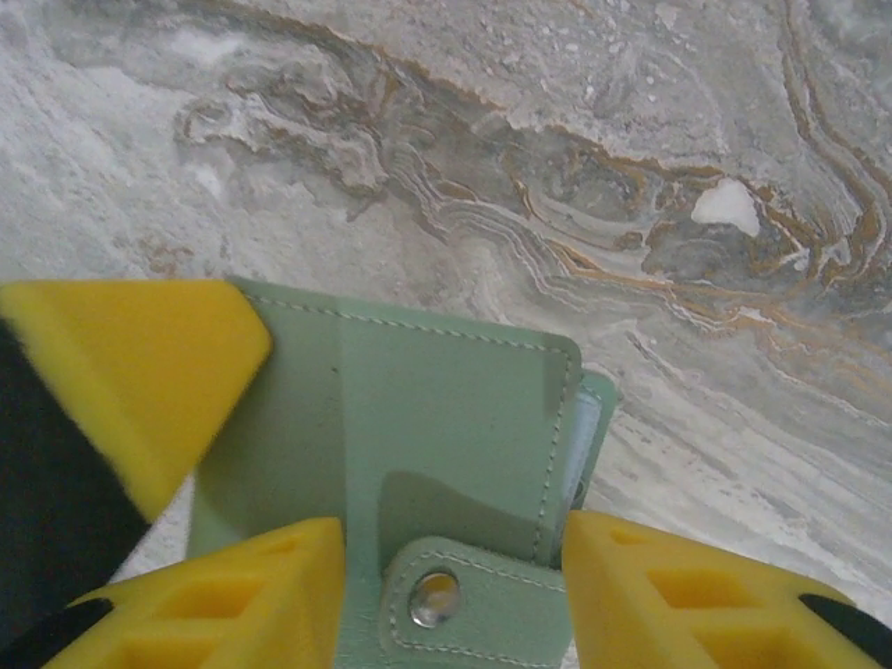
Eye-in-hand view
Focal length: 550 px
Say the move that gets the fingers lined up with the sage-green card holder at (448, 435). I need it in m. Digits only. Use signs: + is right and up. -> (-0.001, +0.011)
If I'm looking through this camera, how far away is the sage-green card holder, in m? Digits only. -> 0.103
